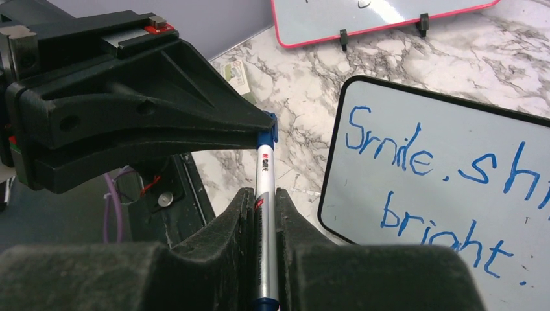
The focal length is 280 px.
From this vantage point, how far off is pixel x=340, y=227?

Approx. 36.8cm.

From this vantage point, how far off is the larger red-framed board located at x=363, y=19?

Approx. 55.4cm.

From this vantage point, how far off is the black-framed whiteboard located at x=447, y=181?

Approx. 26.3cm.

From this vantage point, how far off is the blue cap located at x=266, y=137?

Approx. 17.7cm.

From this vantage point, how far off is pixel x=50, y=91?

Approx. 10.5cm.

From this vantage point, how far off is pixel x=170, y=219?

Approx. 48.4cm.

